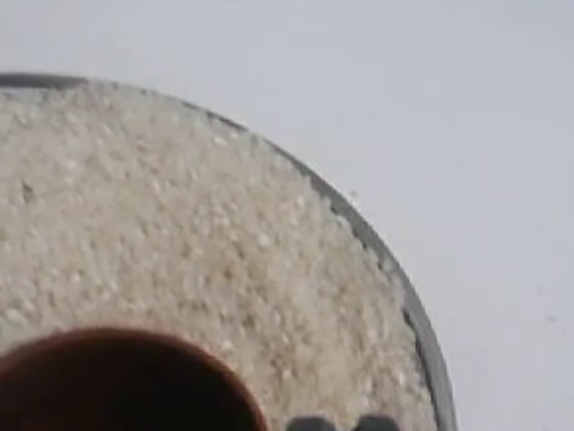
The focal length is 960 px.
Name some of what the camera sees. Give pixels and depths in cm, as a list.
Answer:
- rice [0, 238]: 27.7 cm
- steel plate [433, 384]: 28.1 cm

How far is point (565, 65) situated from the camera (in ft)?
1.406

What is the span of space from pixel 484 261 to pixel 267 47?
123 millimetres

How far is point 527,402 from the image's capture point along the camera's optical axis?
0.327 m

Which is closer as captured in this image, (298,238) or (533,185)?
(298,238)

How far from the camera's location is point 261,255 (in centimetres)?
29.4

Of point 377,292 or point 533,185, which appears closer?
point 377,292

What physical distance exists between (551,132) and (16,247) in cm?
23.0

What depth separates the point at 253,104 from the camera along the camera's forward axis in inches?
14.76

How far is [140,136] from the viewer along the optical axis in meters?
0.300

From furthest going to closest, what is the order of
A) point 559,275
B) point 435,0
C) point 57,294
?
point 435,0, point 559,275, point 57,294

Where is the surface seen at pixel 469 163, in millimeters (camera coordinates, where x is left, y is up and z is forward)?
(-73, 21, 383)

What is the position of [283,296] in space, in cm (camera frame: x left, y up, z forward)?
(0.1, -2.4, 29.0)

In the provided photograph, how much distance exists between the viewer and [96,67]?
1.204ft

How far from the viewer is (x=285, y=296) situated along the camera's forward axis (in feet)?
0.950

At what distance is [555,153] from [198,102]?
5.80 inches

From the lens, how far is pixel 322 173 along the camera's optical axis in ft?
1.193
